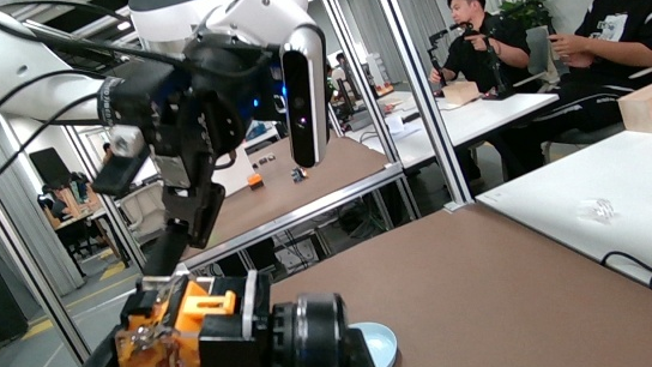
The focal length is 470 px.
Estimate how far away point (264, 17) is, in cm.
35.3
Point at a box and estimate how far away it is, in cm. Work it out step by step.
Pixel: (634, 104)
Opposite edges: (635, 91), (635, 131)
Apparent size = 131 − 91 = 40 px
Actual size ≈ 10.6 cm
Distance = focal length × actual size / apparent size = 470 × 10.6 / 40 = 124.5 cm
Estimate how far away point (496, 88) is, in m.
2.32
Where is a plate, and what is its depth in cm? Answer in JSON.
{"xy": [381, 340], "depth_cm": 85.8}
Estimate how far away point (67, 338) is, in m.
1.30
